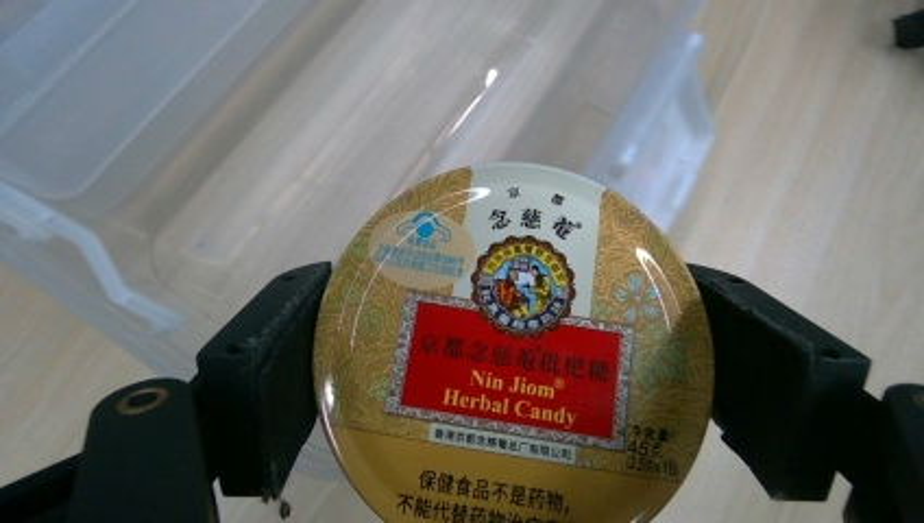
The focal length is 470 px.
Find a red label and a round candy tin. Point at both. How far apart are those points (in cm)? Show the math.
Red label: pixel (535, 382), depth ≈ 7.7 cm
Round candy tin: pixel (515, 343), depth ≈ 7.8 cm
Difference across the image ≈ 0.7 cm
Depth difference = 7.8 - 7.7 = 0.1 cm
Straight-line distance = sqrt(difference across the image^2 + depth difference^2) = sqrt(0.7^2 + 0.1^2) = 0.7 cm
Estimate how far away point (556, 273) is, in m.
0.08
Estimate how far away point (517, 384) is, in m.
0.08
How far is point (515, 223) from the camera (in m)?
0.08
